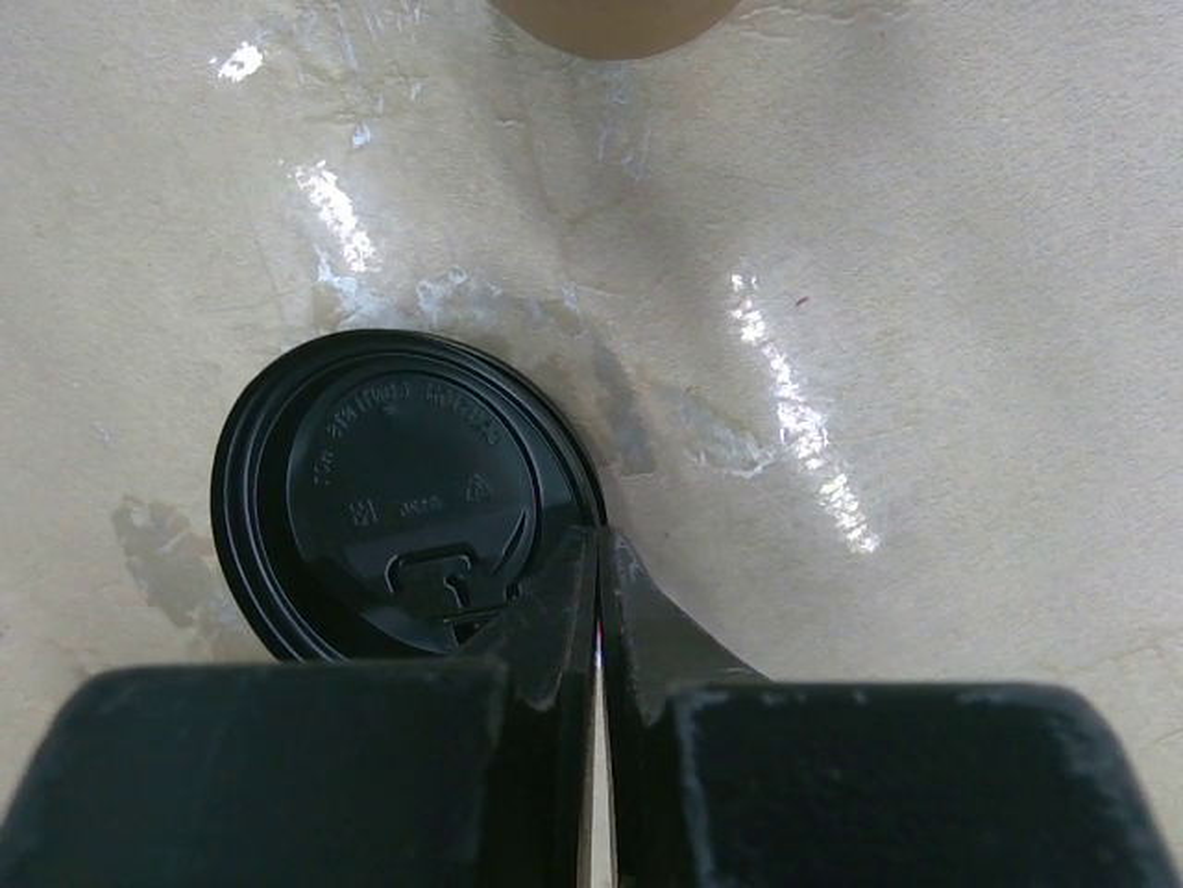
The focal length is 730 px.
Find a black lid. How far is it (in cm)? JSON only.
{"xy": [400, 476], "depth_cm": 16.8}
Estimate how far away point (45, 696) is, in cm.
20.9
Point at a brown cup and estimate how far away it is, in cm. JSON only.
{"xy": [594, 28], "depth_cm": 13.3}
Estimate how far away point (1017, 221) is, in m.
0.158
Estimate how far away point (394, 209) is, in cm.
16.7
